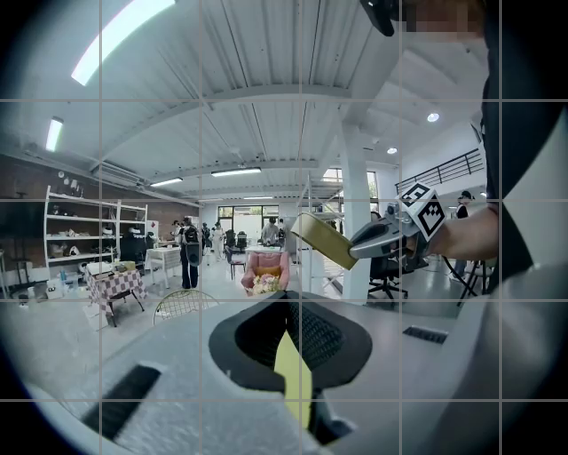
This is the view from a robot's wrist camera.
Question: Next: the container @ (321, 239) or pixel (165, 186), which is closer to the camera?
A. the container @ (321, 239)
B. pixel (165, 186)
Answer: A.

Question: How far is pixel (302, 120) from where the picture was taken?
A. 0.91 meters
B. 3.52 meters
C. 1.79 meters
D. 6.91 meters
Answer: C.

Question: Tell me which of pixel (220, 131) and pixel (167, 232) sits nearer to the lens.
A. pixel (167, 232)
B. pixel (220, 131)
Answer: B.

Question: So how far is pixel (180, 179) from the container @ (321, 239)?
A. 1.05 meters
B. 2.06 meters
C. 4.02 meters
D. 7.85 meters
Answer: C.

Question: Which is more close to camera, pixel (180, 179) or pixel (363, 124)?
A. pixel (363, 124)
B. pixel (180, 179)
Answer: B.

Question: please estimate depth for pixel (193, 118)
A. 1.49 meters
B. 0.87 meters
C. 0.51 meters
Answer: A.

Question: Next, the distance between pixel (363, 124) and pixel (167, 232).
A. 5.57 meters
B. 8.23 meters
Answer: B.

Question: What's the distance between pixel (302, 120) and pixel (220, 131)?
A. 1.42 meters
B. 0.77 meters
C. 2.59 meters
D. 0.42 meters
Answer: A.

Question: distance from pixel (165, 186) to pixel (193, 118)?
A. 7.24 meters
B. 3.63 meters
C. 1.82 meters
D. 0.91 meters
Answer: B.

